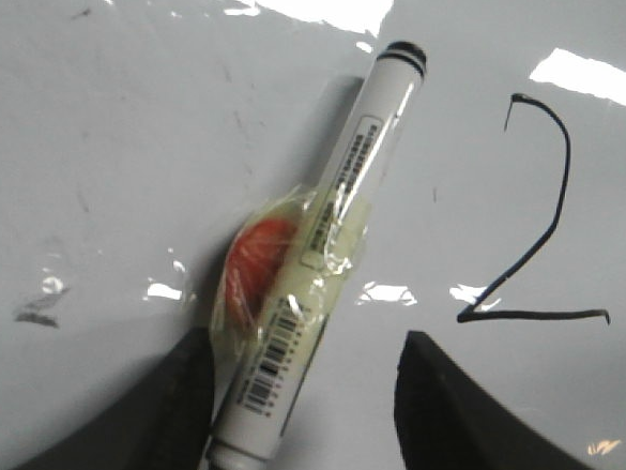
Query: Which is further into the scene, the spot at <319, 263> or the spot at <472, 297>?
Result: spot at <472, 297>
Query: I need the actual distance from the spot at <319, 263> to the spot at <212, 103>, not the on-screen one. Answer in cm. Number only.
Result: 5.2
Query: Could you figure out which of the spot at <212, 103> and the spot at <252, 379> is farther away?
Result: spot at <212, 103>
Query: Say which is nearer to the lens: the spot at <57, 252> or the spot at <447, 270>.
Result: spot at <57, 252>
